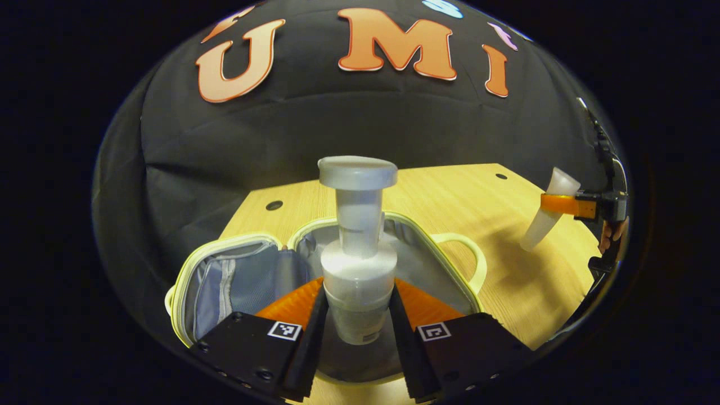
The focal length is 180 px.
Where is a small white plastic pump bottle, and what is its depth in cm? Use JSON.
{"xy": [358, 257], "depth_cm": 9.7}
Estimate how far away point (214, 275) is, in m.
0.253
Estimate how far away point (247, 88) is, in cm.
32.0
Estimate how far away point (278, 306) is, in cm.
8.7
